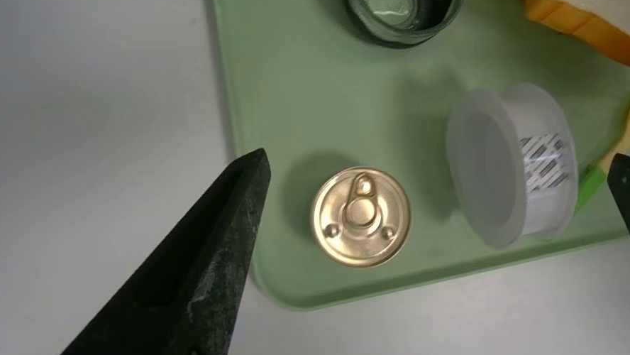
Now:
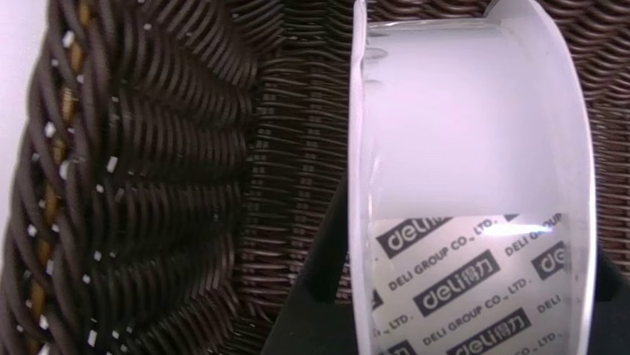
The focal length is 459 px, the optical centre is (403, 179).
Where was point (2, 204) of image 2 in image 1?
out of view
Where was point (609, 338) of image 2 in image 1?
on the gripper
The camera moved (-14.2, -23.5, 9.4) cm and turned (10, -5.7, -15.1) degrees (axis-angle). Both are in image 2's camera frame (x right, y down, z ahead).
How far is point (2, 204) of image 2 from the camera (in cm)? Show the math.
Match in image 1: out of view, so can't triangulate
Estimated depth: about 19.8 cm
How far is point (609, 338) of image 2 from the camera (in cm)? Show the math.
Match in image 1: it moves with the camera, so can't triangulate
Estimated depth: about 7.4 cm
